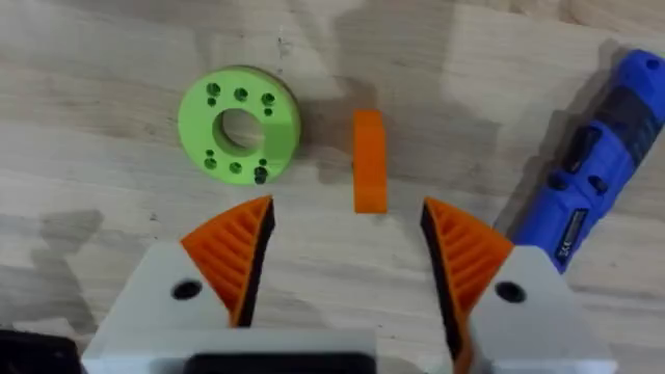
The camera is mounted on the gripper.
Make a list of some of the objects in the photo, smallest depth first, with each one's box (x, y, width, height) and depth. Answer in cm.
- orange rectangular block: [353, 110, 35, 104]; 23.8 cm
- blue cordless screwdriver: [512, 50, 153, 223]; 26.3 cm
- green ring with holes: [178, 66, 122, 119]; 26.3 cm

